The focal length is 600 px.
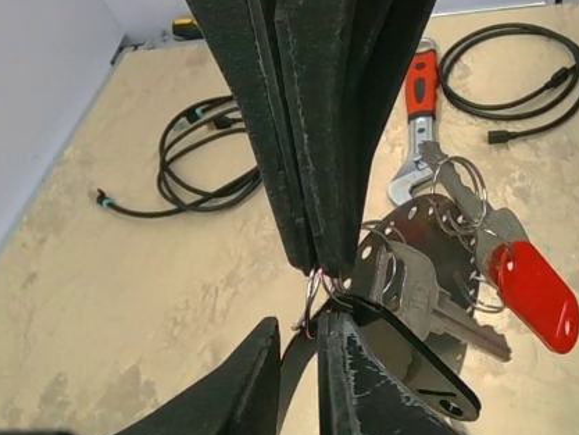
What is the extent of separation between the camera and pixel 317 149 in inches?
4.44

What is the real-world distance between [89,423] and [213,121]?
1.231 feet

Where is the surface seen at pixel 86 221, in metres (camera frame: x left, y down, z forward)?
(0.241, 0.005, 0.735)

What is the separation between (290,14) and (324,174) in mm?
30

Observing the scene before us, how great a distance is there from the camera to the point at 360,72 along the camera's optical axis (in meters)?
0.119

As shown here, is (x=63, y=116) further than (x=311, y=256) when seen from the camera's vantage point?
Yes

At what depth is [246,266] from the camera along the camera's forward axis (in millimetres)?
601

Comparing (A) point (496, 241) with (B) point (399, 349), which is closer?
(B) point (399, 349)

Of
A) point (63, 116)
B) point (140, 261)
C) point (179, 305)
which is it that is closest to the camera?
point (179, 305)

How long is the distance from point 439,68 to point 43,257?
0.509 meters

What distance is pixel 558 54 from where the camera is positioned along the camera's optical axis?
61.6cm

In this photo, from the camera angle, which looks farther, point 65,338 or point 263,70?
point 65,338

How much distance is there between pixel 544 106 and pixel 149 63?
1.907 ft

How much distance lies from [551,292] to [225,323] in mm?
424

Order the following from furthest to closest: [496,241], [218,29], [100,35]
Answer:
[100,35] → [496,241] → [218,29]

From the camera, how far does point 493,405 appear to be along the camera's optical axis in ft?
1.421

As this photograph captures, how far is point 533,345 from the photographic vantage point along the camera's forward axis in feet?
1.469

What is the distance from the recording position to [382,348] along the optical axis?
14.8cm

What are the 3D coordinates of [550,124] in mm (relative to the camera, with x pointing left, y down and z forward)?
(-254, -91, 561)

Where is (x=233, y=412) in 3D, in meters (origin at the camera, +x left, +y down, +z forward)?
(0.008, 0.028, 0.086)

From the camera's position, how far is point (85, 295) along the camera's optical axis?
2.170 feet

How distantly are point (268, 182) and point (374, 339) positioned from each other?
0.052 metres

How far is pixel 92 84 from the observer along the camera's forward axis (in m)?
0.936
